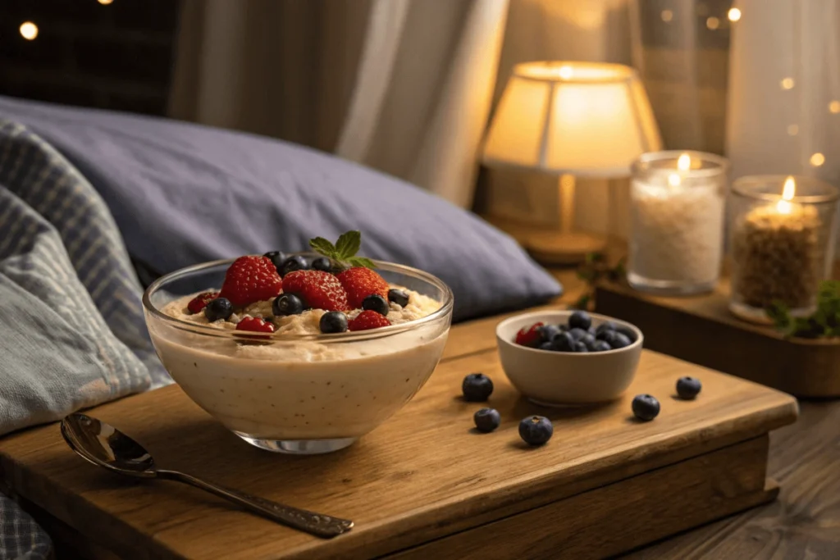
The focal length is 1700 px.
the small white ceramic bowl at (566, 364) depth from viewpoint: 3 ft
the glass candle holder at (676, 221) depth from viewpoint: 4 ft
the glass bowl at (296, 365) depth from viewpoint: 3 ft
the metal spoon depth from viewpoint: 3 ft
